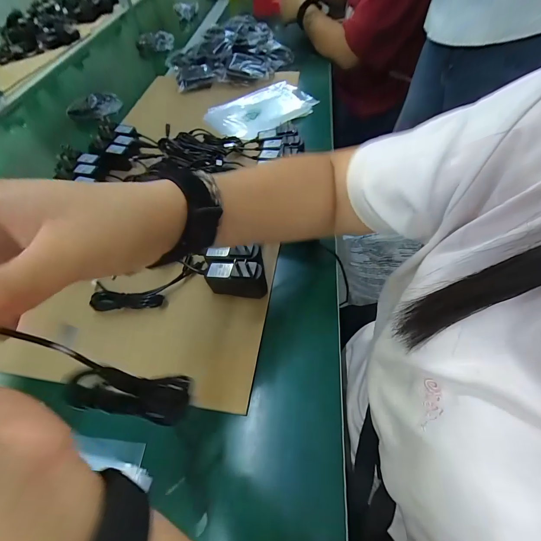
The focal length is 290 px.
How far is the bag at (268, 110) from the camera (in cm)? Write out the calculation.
Opposite edges: (215, 130), (307, 94)
Real size ≈ 22.7 cm
Apparent size = sqrt((307 - 215)^2 + (130 - 94)^2) = 99 px
Depth = focal length * real size / apparent size = 290 * 22.7 / 99 = 66.5 cm
